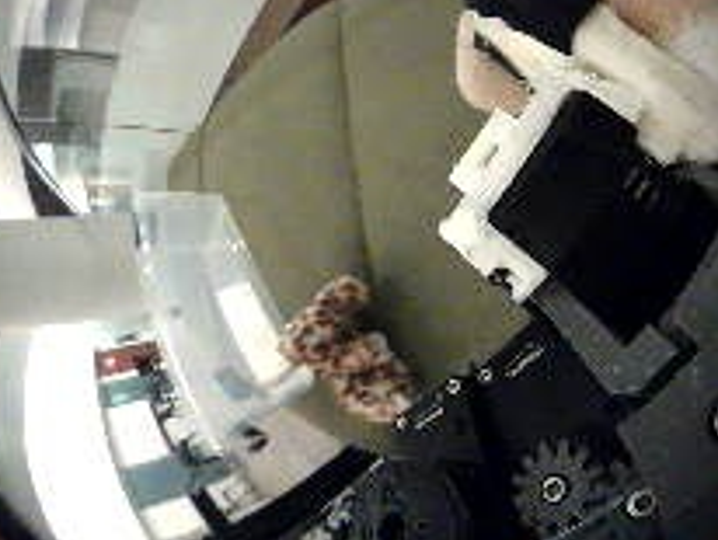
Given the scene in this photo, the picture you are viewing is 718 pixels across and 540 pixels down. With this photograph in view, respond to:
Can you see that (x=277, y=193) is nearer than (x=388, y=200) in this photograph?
No

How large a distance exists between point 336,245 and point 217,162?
43.4 cm

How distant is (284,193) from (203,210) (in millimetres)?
199

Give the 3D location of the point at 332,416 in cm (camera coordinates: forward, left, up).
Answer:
(43.9, 4.8, -25.4)

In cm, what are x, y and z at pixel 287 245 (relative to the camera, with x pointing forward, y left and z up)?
(40.8, 11.2, 3.5)

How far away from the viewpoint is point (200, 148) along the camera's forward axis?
0.65m

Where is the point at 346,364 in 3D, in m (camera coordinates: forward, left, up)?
(0.247, 0.012, -0.088)

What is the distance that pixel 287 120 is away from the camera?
0.36 m

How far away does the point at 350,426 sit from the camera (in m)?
0.42

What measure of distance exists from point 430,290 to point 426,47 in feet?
0.84

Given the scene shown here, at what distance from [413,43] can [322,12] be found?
199 millimetres

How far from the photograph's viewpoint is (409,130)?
237 mm

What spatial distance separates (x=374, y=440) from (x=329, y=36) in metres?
0.61

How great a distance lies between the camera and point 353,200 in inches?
12.02

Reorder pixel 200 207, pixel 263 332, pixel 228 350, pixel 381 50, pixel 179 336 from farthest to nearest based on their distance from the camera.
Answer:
1. pixel 200 207
2. pixel 263 332
3. pixel 228 350
4. pixel 179 336
5. pixel 381 50

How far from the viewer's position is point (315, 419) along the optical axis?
0.48 metres

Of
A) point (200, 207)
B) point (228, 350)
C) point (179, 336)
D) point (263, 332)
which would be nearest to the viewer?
point (179, 336)

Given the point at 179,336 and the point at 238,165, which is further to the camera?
the point at 238,165

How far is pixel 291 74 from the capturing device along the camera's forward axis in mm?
337

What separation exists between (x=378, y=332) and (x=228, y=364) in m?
0.20

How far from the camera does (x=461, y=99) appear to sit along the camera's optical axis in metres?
0.19

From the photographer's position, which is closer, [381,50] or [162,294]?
[381,50]

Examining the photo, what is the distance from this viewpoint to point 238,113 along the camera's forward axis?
46.1 centimetres
